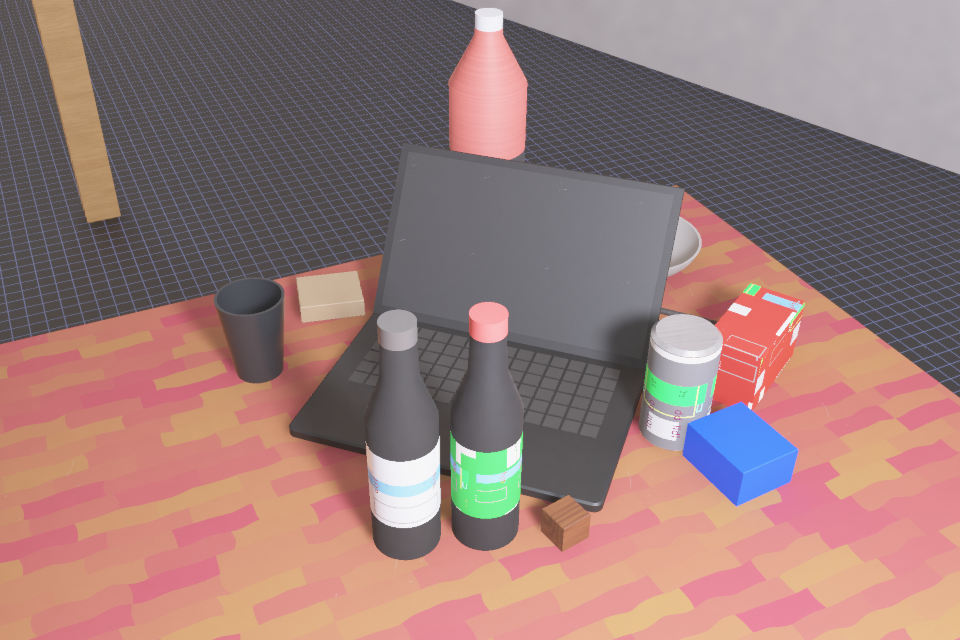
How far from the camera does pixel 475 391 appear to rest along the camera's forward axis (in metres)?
0.800

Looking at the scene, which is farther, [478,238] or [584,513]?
[478,238]

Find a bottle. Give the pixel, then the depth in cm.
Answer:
(402, 446), 80.1 cm

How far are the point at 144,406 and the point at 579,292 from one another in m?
0.466

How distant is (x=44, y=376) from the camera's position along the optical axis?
1.077 m

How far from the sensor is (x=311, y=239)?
2.769 m

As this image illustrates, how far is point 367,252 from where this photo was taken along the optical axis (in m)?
2.717

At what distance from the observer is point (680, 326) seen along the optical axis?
0.952 meters

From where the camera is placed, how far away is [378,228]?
2820mm

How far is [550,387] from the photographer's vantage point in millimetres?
1050

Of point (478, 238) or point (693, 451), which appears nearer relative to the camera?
point (693, 451)

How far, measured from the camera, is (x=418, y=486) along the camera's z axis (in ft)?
2.726

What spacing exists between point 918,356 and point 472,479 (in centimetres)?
183.7

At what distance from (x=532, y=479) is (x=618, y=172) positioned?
2.276 metres

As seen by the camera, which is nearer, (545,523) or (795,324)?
(545,523)

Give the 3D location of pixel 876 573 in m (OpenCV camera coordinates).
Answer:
(0.338, 0.216, 0.870)

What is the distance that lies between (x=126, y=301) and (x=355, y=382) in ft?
5.402

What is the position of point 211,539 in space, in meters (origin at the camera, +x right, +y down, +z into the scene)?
(-0.235, 0.192, 0.895)
